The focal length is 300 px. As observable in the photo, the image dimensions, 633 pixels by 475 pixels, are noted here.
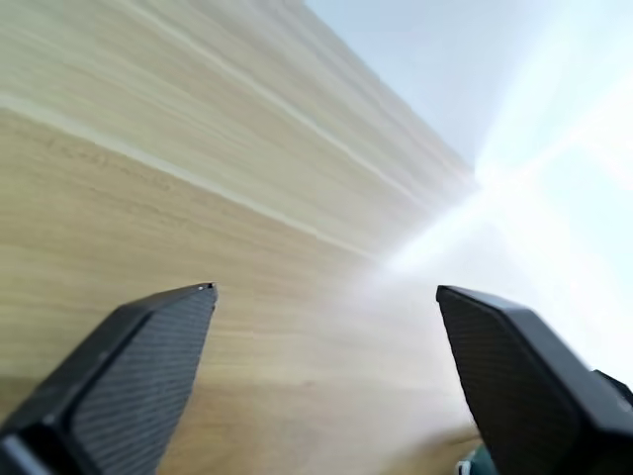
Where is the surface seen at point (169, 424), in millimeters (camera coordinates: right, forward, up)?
(-38, 74, -41)

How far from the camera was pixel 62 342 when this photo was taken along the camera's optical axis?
7.6 cm

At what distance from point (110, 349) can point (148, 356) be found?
0.034 feet

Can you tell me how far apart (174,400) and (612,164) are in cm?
110.6

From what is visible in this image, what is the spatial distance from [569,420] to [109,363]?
7.5 cm

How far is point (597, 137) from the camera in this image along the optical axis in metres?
0.81

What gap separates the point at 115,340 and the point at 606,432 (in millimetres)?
80

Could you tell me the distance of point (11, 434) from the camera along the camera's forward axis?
0.04 meters

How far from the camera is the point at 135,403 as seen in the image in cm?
5.7

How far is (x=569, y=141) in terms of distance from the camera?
0.86 meters

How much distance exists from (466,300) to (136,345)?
78mm

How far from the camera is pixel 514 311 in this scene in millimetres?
67

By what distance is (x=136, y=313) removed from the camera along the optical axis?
0.06 meters

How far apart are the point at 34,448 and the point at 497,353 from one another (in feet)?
0.27

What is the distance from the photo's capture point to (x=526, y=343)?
0.06 meters

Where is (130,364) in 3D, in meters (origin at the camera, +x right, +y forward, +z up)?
(-0.036, 0.056, -0.020)

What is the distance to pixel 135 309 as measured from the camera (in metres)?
0.06

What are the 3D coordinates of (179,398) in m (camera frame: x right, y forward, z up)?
(-0.038, 0.080, -0.037)
